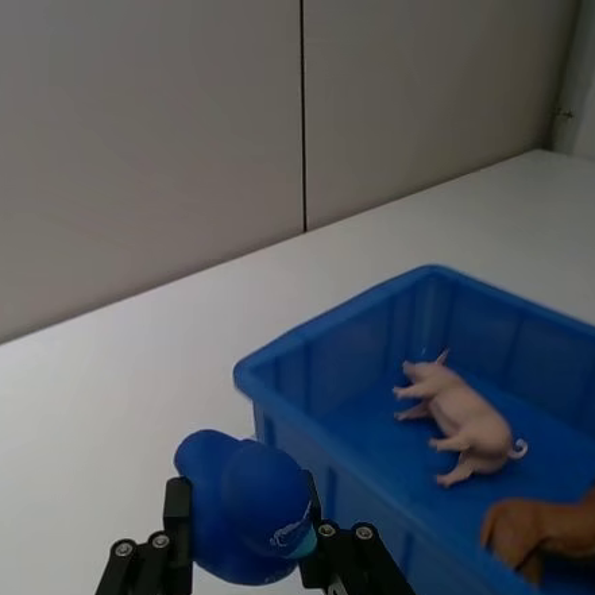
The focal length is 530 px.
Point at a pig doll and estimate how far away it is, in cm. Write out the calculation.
Position in the image: (458, 420)
Edge pixels: (416, 363), (486, 474)
Size in pixels = √((486 − 416)² + (474 − 363)²) = 131 px
True size ≈ 8.0 cm
Distance from the camera = focal length × true size ÷ size in pixels = 530 × 8.0 ÷ 131 = 32.4 cm
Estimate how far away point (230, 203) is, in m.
0.532
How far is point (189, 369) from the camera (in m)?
0.401
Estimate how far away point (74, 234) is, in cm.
45.7
